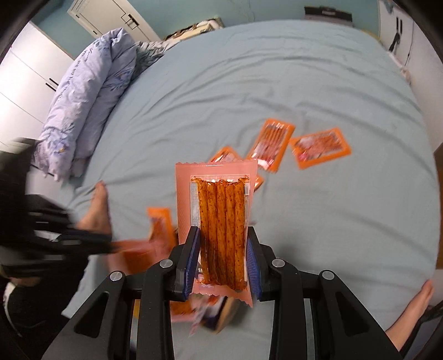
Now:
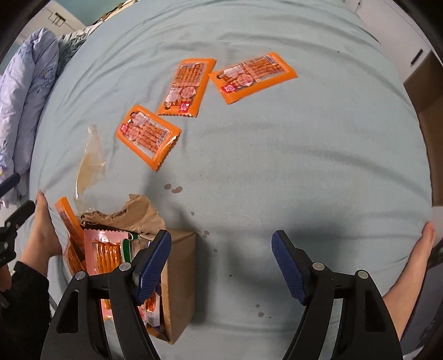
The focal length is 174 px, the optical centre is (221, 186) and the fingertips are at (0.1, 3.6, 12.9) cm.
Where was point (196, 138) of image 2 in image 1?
[273, 190]
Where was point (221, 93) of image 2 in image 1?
[296, 158]
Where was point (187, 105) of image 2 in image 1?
[270, 162]
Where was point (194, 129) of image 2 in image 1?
[273, 183]
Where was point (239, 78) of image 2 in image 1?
[311, 149]
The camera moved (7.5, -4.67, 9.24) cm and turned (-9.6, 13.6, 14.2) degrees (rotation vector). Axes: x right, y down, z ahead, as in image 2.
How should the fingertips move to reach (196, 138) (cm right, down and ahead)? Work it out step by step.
In image 1: (273, 190)
Lens distortion: too large to triangulate
Depth ≈ 18.1 cm
Right of the camera ≈ -2.7 cm
Down from the camera ≈ -5.2 cm
Offset = (right, down, depth) − fingertips = (-2.7, -5.2, 18.1) − (0.1, 3.6, 12.9) = (-2.8, -8.8, 5.2) cm
Between the fingers? no
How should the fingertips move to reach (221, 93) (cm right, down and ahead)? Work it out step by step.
In image 1: (296, 158)
Lens distortion: too large to triangulate
Depth ≈ 18.2 cm
Right of the camera ≈ 0.0 cm
Down from the camera ≈ -10.9 cm
Offset = (right, down, depth) − fingertips = (0.0, -10.9, 18.2) − (0.1, 3.6, 12.9) = (-0.1, -14.5, 5.3) cm
Between the fingers? no
